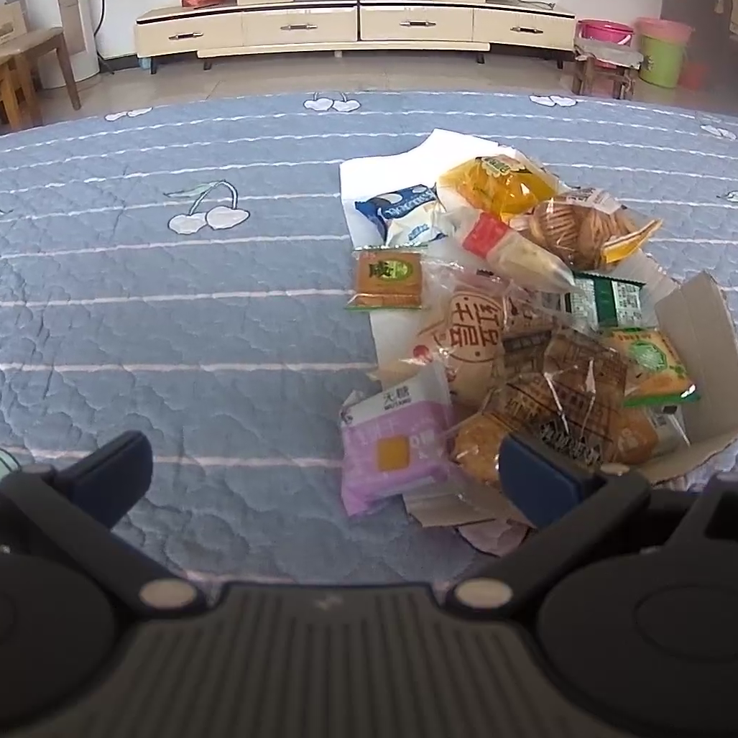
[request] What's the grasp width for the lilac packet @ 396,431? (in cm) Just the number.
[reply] 5.2
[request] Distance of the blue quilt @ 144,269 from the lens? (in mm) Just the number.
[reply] 392
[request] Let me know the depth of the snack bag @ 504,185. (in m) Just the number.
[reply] 0.382
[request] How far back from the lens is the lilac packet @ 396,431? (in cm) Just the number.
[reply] 23.2
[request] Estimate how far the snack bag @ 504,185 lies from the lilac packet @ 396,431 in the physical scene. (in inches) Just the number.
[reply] 9.2
